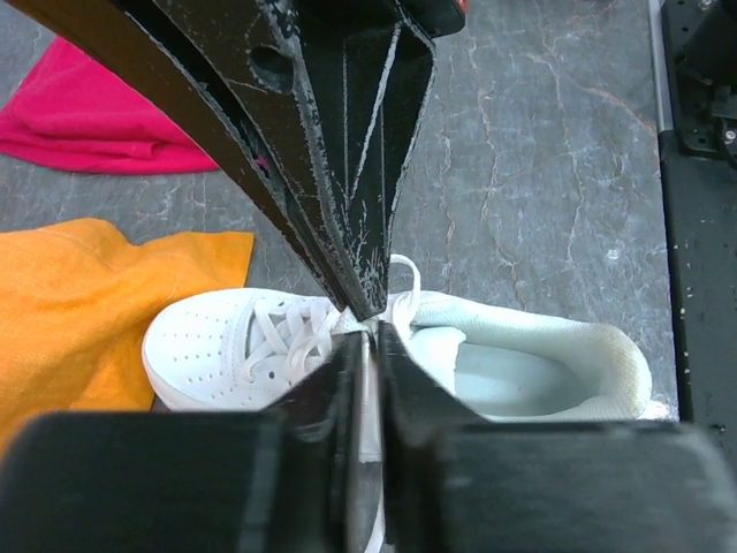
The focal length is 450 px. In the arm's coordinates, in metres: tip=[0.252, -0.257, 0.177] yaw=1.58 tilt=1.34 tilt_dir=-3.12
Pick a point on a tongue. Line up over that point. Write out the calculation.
Tongue: pixel (433, 346)
Going straight down, the gripper lands at: (370, 334)
Gap right in the image ≈ 0.023 m
Gap up in the image ≈ 0.014 m (as if seen from straight overhead; perspective puts the point's pixel below the landing spot)
Image right, in the arm's axes = (cos(yaw), sin(yaw)) = (cos(1.58), sin(1.58)) = (-0.009, 1.000)
Image up, in the arm's axes = (-sin(yaw), cos(yaw)) = (-1.000, -0.009)
Move = gap right * image right + gap up * image up = 0.023 * (-0.009, 1.000) + 0.014 * (-1.000, -0.009) = (-0.014, 0.023) m
Goal = tip + move = (0.252, -0.257) + (-0.014, 0.023) = (0.238, -0.234) m
Distance to move = sqrt((-0.014)^2 + 0.023^2) = 0.027 m
Lined up already (within 0.02 m)? 0.027 >= 0.02, so no
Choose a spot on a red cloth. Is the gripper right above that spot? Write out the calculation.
Red cloth: pixel (73, 118)
Going straight down, the gripper lands at: (370, 334)
Gap right in the image ≈ -0.268 m
Gap up in the image ≈ 0.245 m
Image right, in the arm's axes = (cos(yaw), sin(yaw)) = (cos(1.58), sin(1.58)) = (-0.009, 1.000)
Image up, in the arm's axes = (-sin(yaw), cos(yaw)) = (-1.000, -0.009)
Move = gap right * image right + gap up * image up = -0.268 * (-0.009, 1.000) + 0.245 * (-1.000, -0.009) = (-0.243, -0.270) m
Goal = tip + move = (0.252, -0.257) + (-0.243, -0.270) = (0.009, -0.527) m
Distance to move = sqrt((-0.243)^2 + (-0.270)^2) = 0.363 m
Lined up (within 0.02 m)? 0.363 >= 0.02, so no
